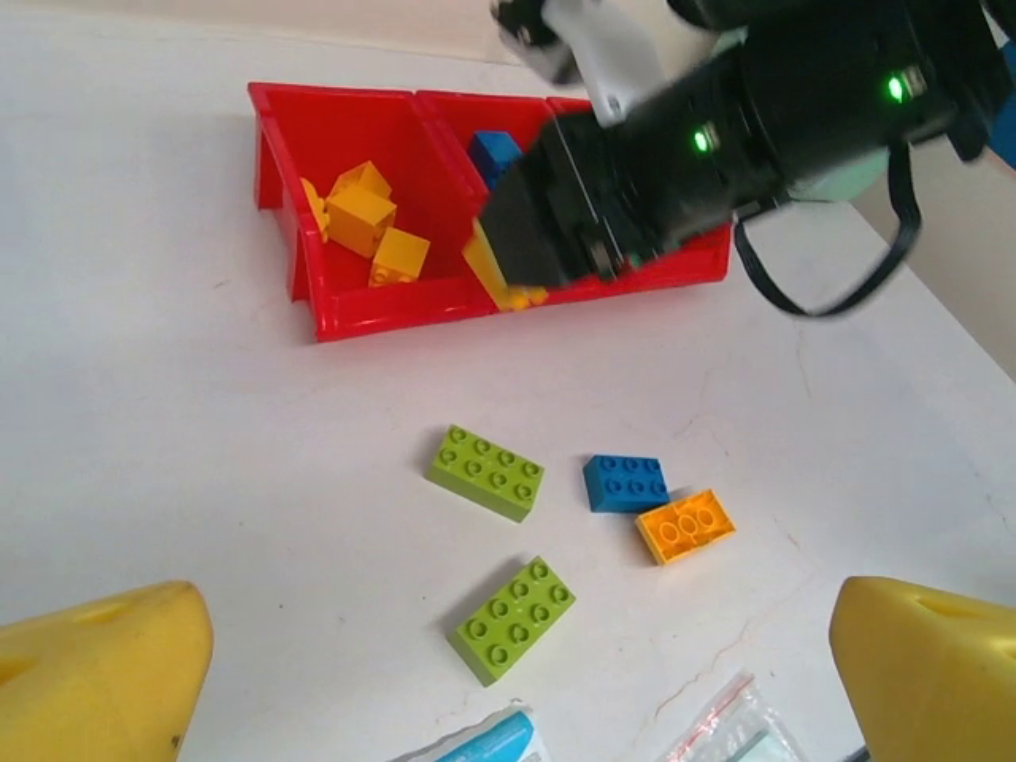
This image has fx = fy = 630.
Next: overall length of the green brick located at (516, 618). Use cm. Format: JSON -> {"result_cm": 6.4}
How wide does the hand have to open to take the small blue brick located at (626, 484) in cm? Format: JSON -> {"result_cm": 3.5}
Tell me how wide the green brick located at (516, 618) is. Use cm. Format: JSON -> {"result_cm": 3.0}
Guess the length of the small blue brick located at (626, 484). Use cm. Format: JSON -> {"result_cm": 5.0}
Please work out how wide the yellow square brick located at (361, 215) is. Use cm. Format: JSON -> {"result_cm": 4.3}
